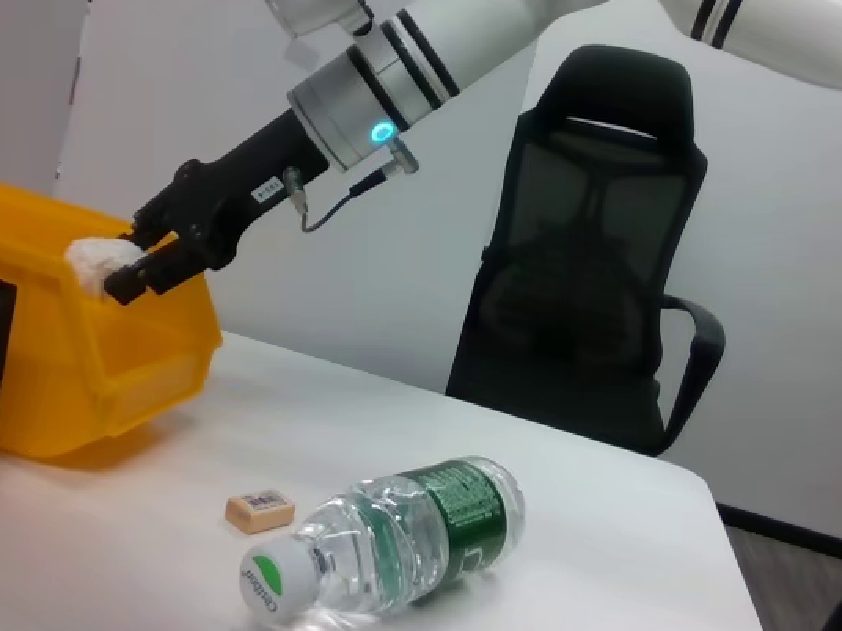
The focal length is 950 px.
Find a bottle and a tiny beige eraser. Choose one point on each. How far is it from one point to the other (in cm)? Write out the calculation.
Bottle: pixel (390, 540), depth ≈ 44.2 cm
Tiny beige eraser: pixel (259, 512), depth ≈ 50.9 cm
Offset in the image plane ≈ 6.9 cm
Depth offset = 50.9 - 44.2 = 6.7 cm
Total distance = √(offset in the image plane² + depth offset²) = √(6.9² + 6.7²) = 9.6 cm
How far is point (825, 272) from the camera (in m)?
2.431
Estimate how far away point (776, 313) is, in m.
2.465
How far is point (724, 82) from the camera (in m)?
2.377
